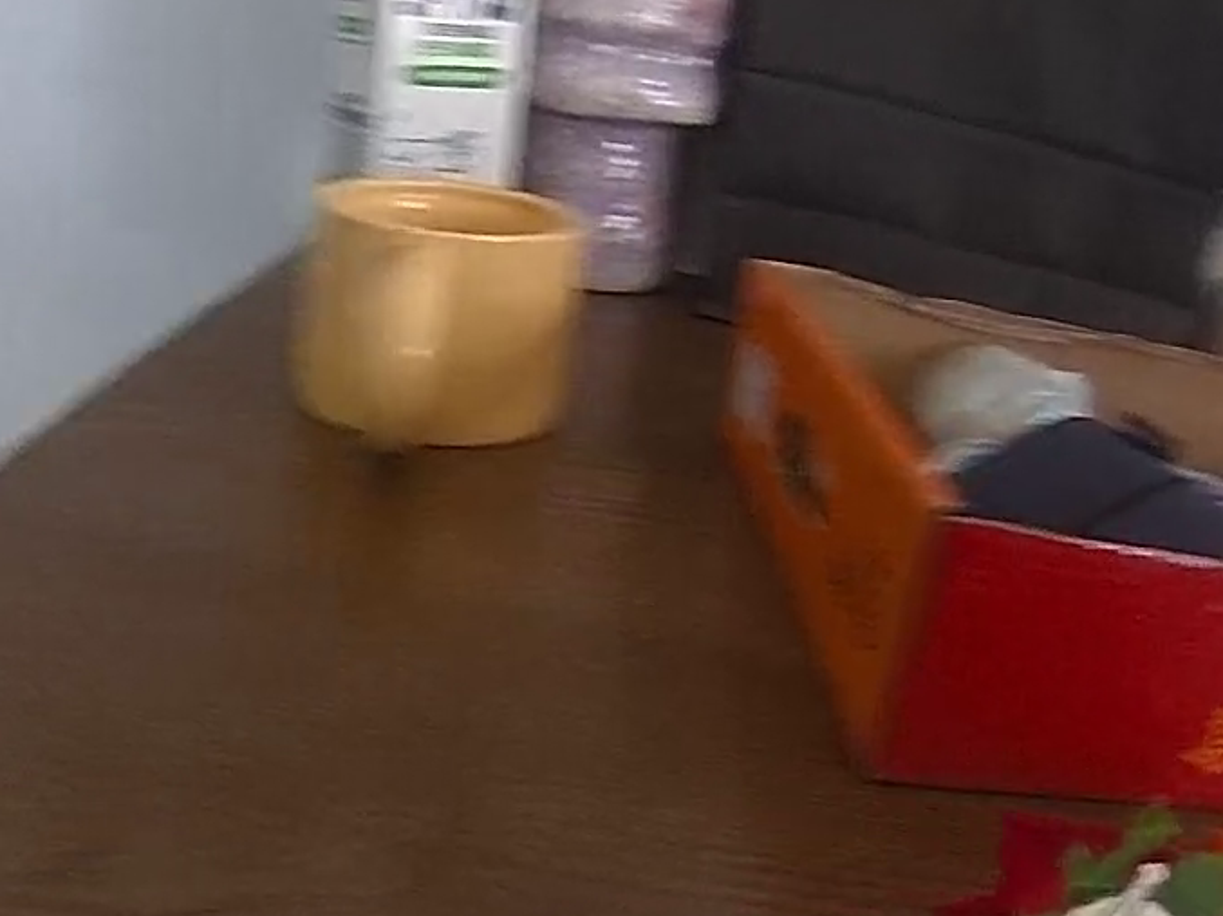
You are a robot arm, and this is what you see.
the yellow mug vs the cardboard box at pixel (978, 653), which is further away the yellow mug
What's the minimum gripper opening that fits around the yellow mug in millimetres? 97 mm
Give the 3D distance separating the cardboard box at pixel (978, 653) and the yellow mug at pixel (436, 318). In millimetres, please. 197 mm
